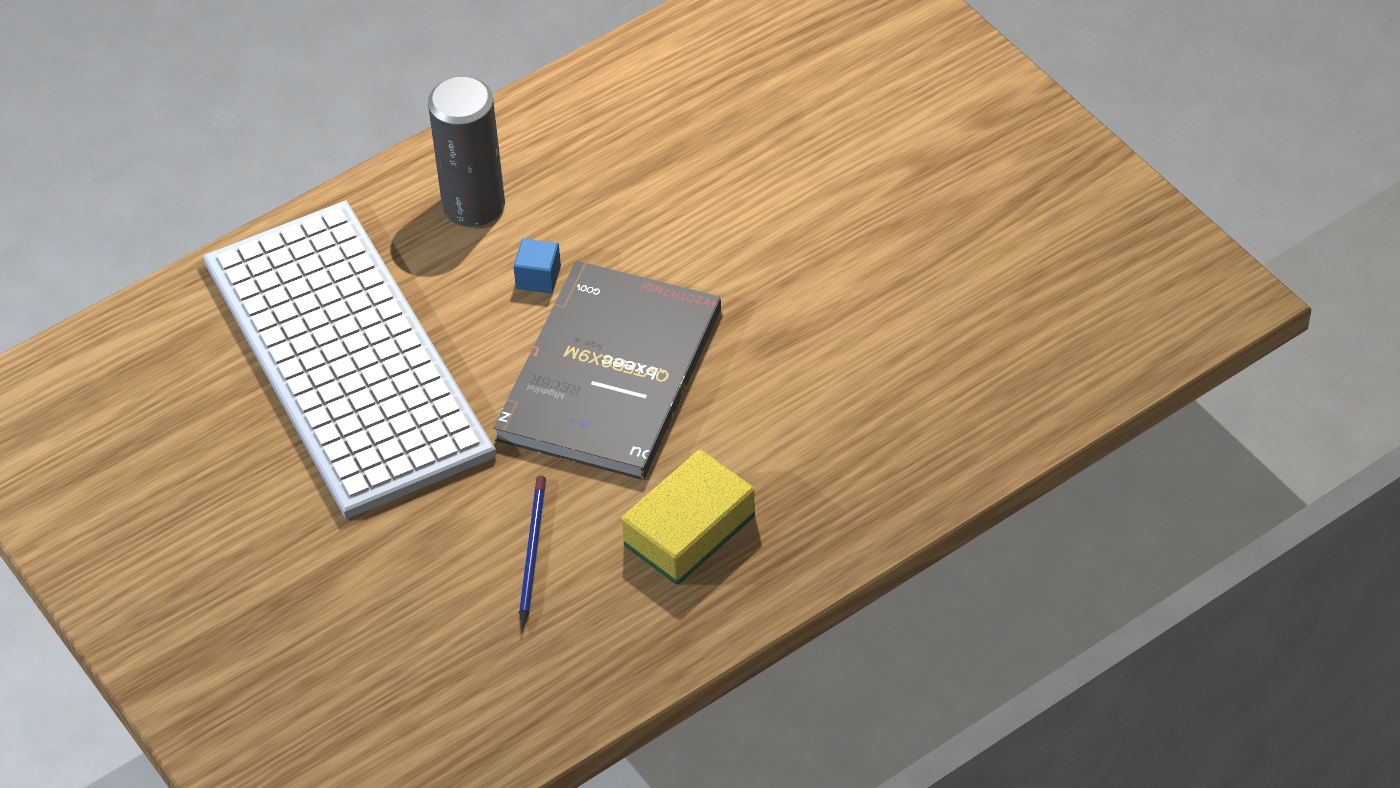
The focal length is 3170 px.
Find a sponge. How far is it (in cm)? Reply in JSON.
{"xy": [688, 516], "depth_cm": 242.6}
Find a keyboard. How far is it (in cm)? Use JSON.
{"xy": [348, 359], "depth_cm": 255.8}
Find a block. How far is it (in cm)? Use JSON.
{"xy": [537, 266], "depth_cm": 259.6}
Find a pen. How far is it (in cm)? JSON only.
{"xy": [532, 550], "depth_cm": 244.6}
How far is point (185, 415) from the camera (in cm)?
254.9
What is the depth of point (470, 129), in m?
2.569
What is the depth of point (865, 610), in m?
3.257
